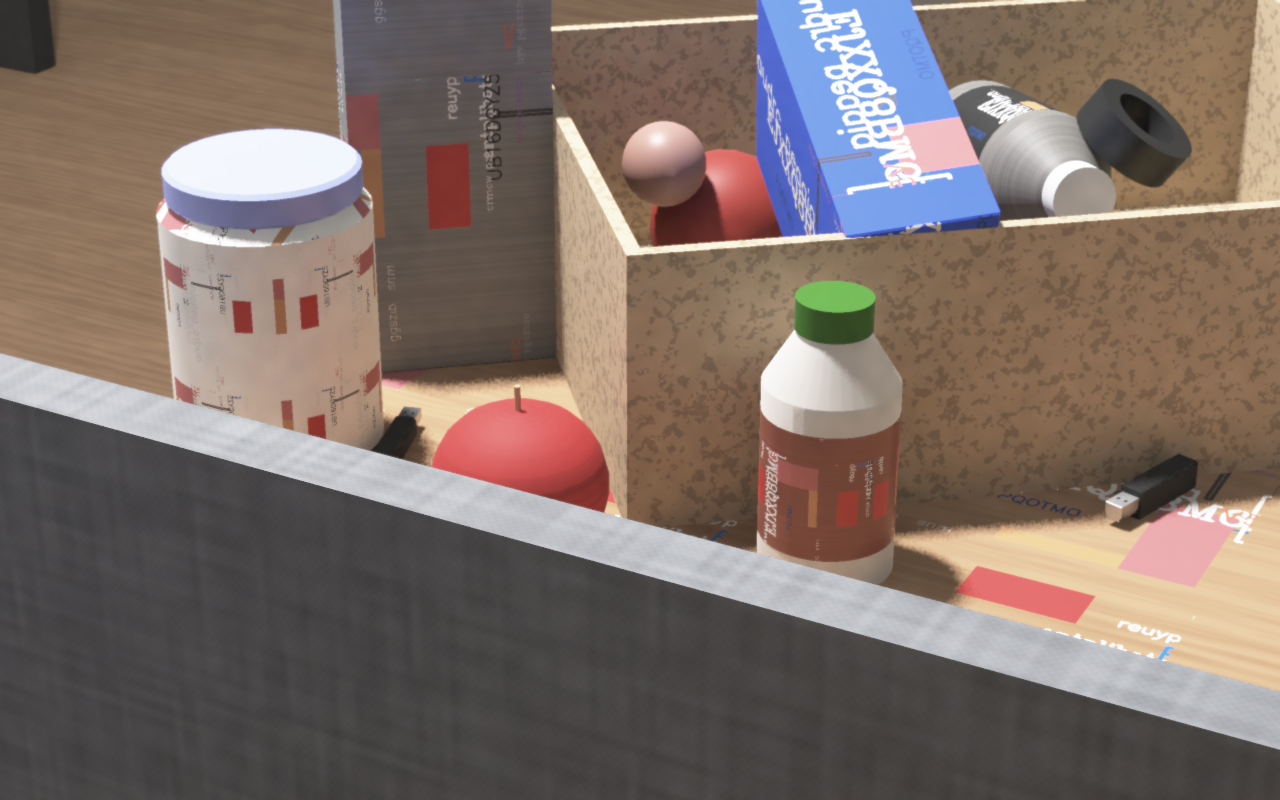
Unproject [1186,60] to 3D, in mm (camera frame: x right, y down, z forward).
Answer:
(287, -178, 1243)

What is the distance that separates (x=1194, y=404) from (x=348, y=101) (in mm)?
384

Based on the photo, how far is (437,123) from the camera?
1.044 meters

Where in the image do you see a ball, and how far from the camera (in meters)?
(664, 163), 1.093 meters

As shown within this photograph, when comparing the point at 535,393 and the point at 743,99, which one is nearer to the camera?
the point at 535,393

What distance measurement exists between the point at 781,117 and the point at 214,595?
1.648 ft

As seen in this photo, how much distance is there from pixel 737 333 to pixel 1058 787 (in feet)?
1.537

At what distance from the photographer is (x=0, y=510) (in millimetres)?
599

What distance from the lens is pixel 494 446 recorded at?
89.4 centimetres

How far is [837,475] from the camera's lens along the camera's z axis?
88.7 cm

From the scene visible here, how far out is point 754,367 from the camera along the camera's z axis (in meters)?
0.936

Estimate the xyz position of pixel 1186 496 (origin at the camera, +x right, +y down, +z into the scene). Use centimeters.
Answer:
(22.7, 4.0, 98.4)

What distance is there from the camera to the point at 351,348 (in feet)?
3.208

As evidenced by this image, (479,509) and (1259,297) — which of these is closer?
(479,509)

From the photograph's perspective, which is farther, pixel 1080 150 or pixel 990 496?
pixel 1080 150

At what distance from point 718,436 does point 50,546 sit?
0.396 metres

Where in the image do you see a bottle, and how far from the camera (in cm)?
(830, 439), 88.1 cm

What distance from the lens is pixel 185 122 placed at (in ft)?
12.387

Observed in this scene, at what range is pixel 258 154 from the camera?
97.6 centimetres
